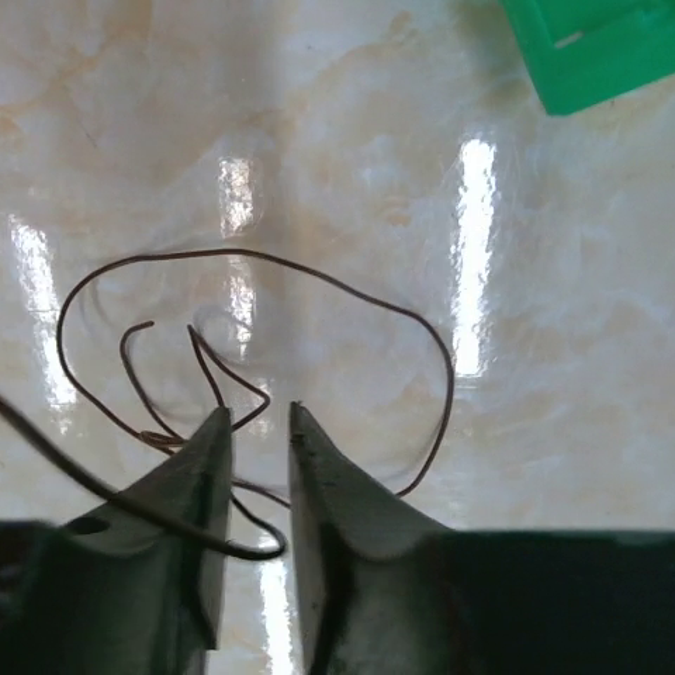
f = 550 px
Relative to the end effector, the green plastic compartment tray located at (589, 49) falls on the right.
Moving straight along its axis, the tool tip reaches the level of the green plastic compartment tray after 4.4 centimeters.
